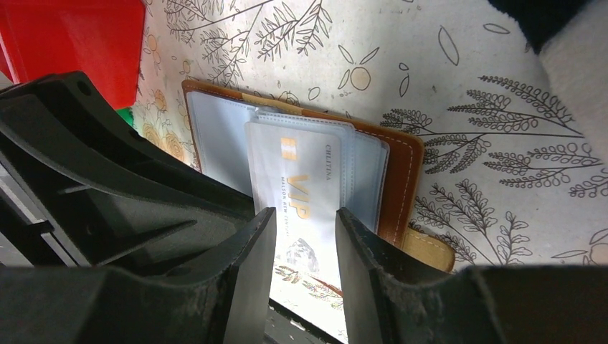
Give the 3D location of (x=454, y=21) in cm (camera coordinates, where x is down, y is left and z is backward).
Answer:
(-4.8, -4.6, -9.6)

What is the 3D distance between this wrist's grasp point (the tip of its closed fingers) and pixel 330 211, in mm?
13

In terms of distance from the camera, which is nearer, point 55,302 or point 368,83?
point 55,302

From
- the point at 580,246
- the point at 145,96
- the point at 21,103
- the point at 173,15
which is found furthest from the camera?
the point at 145,96

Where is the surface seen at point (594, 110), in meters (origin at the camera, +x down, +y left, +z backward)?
(-0.013, -0.058, -0.062)

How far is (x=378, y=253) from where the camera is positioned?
8.7 centimetres

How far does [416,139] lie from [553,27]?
5.9cm

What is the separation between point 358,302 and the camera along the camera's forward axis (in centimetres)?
8.2

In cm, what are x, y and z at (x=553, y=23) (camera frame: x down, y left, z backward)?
(-3.0, -4.9, -6.1)

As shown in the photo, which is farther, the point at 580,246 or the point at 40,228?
the point at 40,228

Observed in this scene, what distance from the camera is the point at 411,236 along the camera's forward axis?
0.445ft

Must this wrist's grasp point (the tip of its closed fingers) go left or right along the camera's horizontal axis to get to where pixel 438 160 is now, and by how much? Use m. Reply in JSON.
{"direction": "right", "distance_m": 0.050}

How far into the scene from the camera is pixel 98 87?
236 mm

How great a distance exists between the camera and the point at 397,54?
0.364ft

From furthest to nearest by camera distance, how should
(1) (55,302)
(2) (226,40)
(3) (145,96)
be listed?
(3) (145,96) > (2) (226,40) > (1) (55,302)

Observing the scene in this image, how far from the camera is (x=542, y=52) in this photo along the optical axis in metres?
0.066

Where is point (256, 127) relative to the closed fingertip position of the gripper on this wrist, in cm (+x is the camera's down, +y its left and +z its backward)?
(-4.2, 2.5, -0.8)

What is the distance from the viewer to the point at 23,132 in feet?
0.369

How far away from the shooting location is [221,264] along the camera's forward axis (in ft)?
0.256

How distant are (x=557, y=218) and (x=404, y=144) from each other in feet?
0.177

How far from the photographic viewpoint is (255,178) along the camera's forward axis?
0.564 ft

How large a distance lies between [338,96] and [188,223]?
0.318 ft

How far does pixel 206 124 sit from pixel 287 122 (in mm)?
67

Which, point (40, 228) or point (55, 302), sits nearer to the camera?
point (55, 302)

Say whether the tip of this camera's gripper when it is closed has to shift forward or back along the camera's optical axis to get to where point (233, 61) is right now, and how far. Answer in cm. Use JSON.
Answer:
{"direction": "forward", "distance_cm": 2.2}

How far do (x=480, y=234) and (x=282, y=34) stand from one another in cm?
11.9

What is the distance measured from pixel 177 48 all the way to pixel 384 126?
153 millimetres
